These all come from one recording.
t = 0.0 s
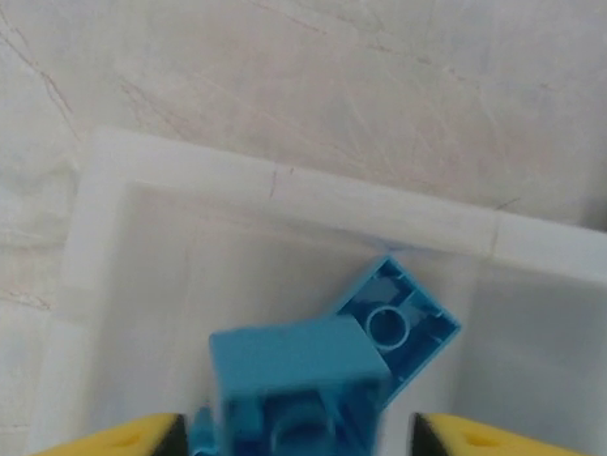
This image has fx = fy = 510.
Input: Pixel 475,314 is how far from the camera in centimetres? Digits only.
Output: 16.9
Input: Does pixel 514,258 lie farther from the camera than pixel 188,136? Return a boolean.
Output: False
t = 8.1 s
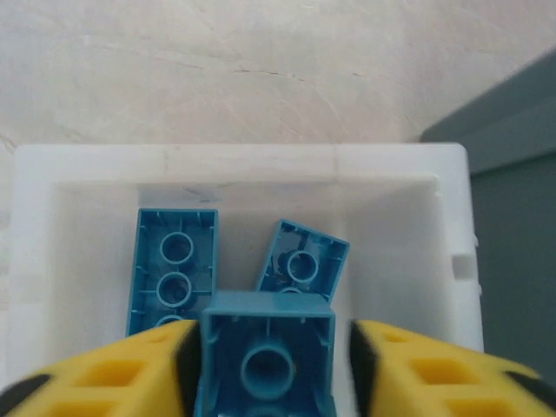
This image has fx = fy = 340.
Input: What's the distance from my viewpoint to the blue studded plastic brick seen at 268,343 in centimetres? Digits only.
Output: 8.4
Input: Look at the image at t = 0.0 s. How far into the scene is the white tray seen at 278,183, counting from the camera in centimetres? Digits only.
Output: 9.8
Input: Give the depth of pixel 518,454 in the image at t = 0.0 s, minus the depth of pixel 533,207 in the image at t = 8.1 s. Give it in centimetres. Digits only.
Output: -4.3
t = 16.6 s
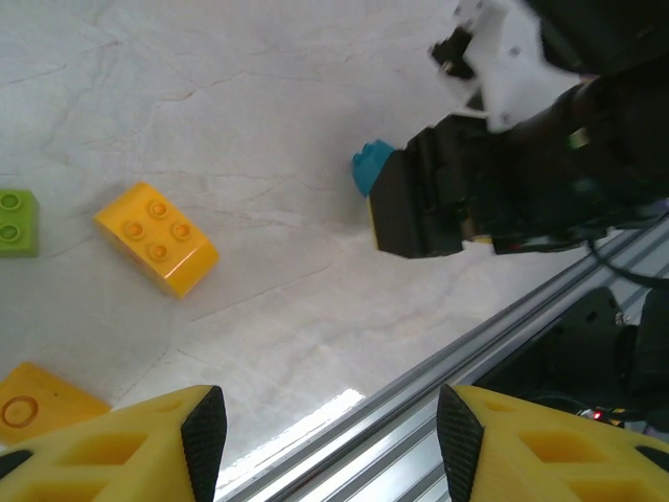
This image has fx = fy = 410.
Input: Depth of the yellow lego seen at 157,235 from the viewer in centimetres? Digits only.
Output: 21.0
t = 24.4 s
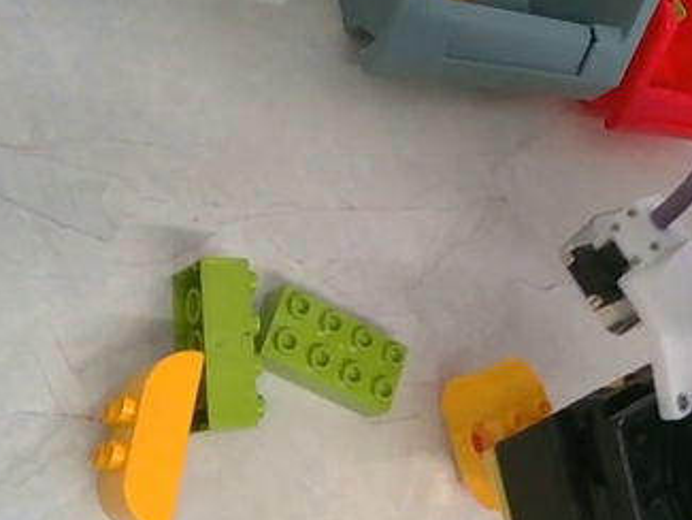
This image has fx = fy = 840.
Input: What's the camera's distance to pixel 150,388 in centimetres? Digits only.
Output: 29.5
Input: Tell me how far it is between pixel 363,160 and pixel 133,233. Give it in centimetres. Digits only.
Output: 11.7
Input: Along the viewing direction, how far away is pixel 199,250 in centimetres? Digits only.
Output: 35.0
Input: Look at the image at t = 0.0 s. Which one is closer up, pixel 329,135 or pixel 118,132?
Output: pixel 118,132
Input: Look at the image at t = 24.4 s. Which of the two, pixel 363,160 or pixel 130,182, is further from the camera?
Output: pixel 363,160
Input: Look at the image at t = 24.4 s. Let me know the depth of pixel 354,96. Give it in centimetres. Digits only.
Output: 40.8
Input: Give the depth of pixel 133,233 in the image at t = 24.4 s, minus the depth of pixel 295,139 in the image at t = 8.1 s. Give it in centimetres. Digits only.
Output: 16.8
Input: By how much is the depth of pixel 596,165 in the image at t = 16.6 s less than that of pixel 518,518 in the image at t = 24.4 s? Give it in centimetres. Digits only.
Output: 16.7
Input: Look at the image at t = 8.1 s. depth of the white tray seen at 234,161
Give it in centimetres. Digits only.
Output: 8.8
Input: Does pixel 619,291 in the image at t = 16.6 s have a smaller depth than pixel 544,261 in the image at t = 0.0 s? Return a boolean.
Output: False
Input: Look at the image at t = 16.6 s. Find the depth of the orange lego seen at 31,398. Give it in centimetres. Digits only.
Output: 18.2
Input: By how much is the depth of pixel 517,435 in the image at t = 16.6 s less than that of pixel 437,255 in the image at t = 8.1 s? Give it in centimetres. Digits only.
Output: 2.9
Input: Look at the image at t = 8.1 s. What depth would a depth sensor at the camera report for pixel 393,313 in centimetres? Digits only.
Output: 11.5
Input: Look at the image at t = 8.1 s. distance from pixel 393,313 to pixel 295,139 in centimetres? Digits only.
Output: 9.3
